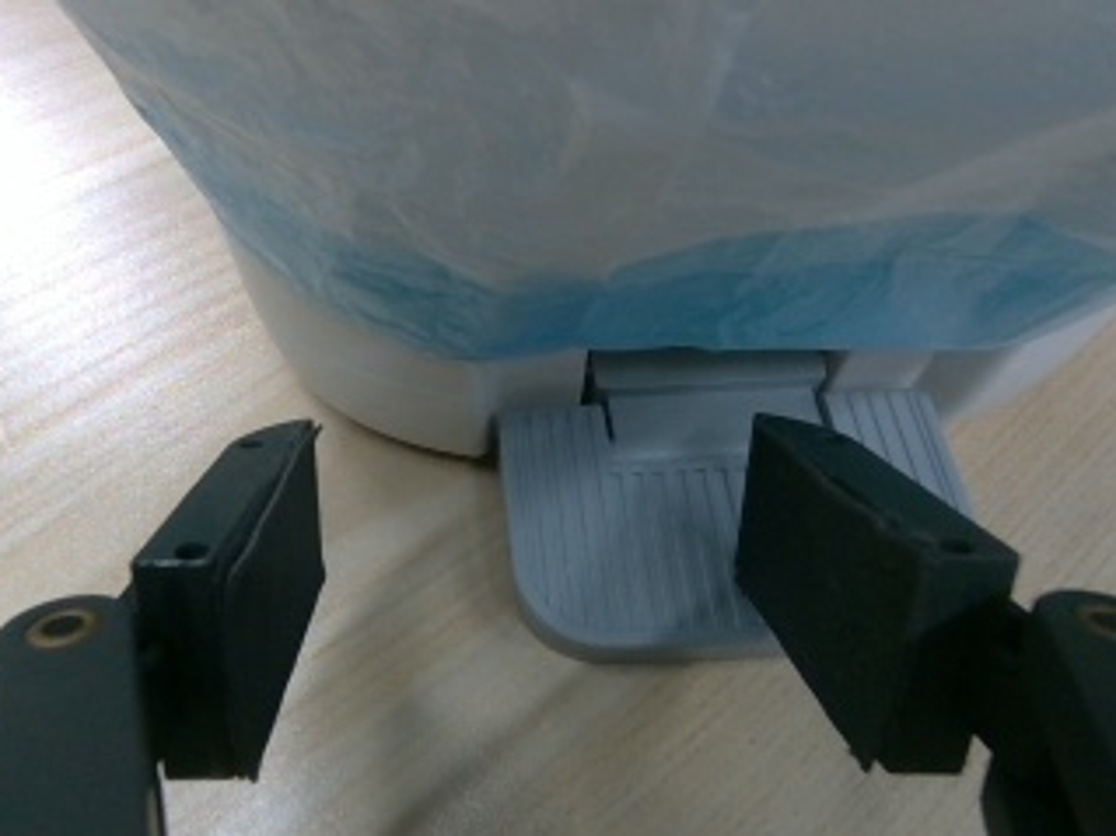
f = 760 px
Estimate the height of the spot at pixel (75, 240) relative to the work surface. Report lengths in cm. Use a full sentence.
The spot at pixel (75, 240) is 0.0cm above the work surface.
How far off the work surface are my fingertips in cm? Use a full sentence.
To bring its tips level with the work surface, the hand must descend 1.8cm.
